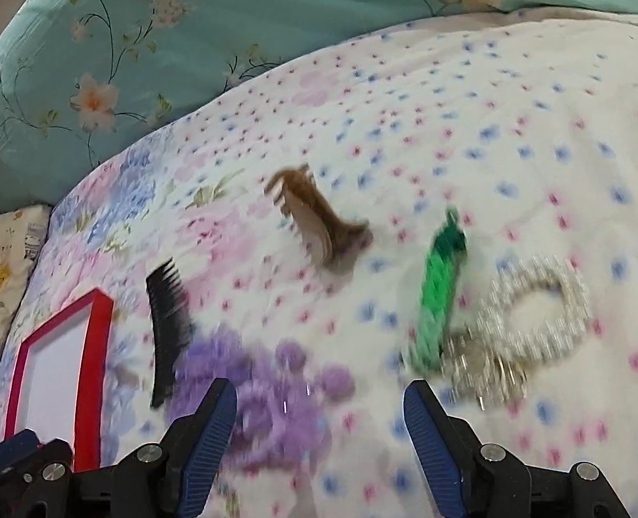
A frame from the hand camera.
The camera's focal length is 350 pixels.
- Find the depth of the spot at pixel (180,206). [m]
- 0.384m
- Find the depth of the spot at pixel (458,221). [m]
- 0.204m
- Find the depth of the spot at pixel (108,104). [m]
- 0.434m
- Find the depth of the green clip near (440,292). [m]
- 0.160m
- Find the depth of the spot at pixel (94,60). [m]
- 0.374m
- Find the depth of the spot at pixel (530,358). [m]
- 0.135m
- What's the camera's distance to the spot at pixel (117,180)? [m]
- 0.476m
